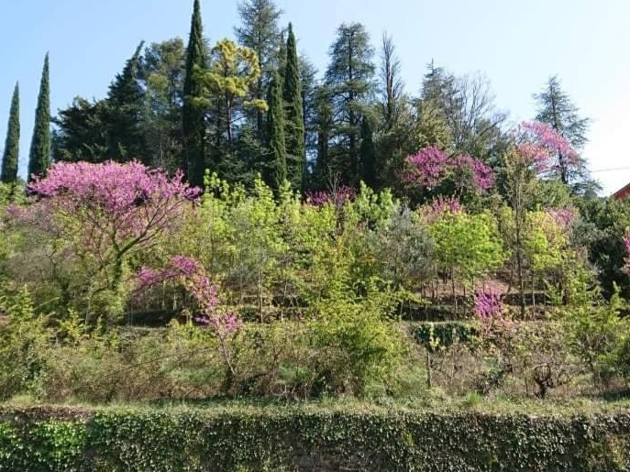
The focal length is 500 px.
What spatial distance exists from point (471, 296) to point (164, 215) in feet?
31.2

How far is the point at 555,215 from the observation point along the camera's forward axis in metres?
18.2

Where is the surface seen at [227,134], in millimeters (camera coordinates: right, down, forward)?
(-5535, -6472, 31180)

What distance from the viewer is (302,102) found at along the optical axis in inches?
1295

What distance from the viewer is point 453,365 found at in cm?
904

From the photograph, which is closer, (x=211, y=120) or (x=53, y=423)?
(x=53, y=423)

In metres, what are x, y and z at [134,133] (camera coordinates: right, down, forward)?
(-11.83, -6.74, 32.02)

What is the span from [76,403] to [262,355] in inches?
113

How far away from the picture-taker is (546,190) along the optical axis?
2113cm

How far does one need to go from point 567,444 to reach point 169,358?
605cm

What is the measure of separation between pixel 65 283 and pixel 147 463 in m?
8.41

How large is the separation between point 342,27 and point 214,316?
1185 inches

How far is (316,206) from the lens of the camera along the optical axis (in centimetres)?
1825

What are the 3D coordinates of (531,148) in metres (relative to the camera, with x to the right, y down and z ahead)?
(7.38, -2.99, 17.13)

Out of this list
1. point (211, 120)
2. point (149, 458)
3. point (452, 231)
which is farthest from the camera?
point (211, 120)

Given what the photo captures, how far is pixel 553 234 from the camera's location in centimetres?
1625

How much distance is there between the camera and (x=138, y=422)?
6.45 meters

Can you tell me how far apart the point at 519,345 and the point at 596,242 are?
10509mm

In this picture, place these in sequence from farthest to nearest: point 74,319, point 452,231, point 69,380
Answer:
point 452,231 > point 74,319 > point 69,380

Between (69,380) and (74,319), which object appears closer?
(69,380)

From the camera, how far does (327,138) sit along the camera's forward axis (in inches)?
1334

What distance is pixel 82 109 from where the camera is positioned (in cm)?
3187

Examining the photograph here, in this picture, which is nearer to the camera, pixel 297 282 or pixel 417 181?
pixel 297 282
